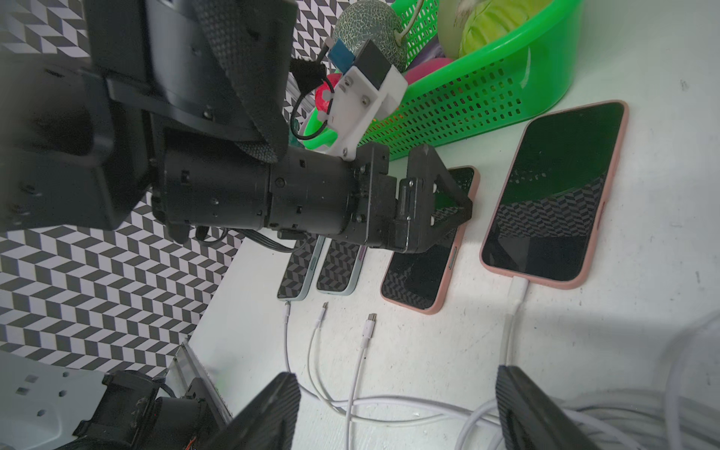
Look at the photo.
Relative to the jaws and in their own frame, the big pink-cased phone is 0.133 m to the right, 0.026 m up and 0.121 m forward.
